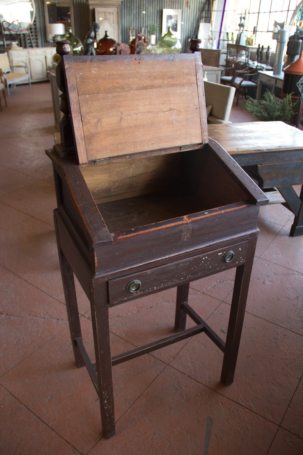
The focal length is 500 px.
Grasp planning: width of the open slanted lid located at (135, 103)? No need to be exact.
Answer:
about 0.5 meters
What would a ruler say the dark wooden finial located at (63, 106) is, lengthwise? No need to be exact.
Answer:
about 0.4 meters
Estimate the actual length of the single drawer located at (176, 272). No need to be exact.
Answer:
about 0.5 meters
